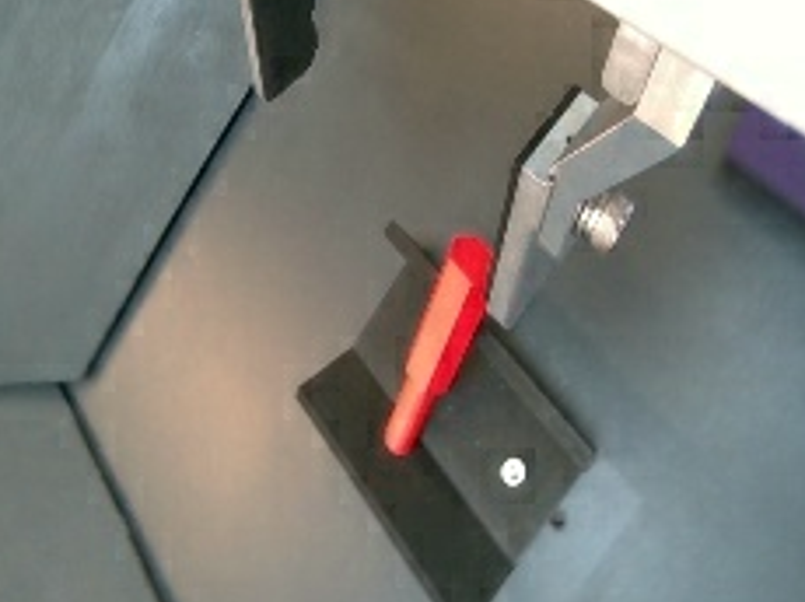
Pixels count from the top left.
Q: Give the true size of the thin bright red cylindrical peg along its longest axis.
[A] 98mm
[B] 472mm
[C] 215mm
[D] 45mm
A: A
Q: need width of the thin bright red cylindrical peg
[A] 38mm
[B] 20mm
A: B
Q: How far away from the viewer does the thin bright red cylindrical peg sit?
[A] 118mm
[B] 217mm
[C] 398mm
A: B
